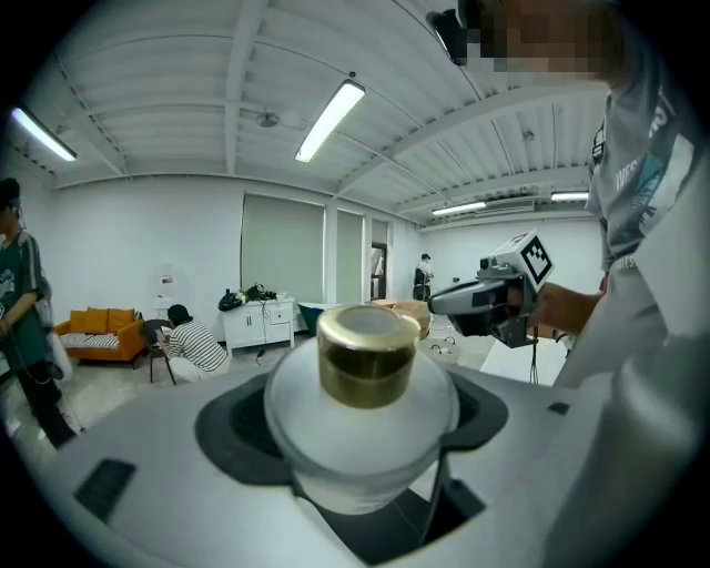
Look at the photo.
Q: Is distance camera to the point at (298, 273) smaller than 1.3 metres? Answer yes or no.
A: no
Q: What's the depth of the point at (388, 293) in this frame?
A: 447.7 centimetres
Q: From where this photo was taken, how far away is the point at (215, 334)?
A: 213.6 centimetres
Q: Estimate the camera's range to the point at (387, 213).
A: 416.0 centimetres
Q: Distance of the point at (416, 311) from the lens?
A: 280.7 centimetres
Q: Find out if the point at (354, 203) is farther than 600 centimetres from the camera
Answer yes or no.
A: no
